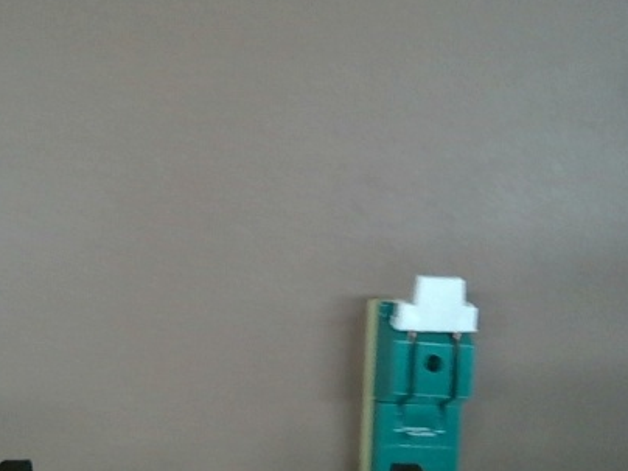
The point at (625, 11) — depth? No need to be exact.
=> ~390 mm
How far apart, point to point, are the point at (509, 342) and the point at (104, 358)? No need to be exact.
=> ~230 mm
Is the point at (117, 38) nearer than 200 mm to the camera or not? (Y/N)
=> N
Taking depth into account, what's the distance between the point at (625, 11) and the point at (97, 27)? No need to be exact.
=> ~313 mm
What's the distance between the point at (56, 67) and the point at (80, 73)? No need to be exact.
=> ~13 mm
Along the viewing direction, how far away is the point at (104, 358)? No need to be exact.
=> ~318 mm
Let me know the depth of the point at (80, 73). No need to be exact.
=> ~331 mm
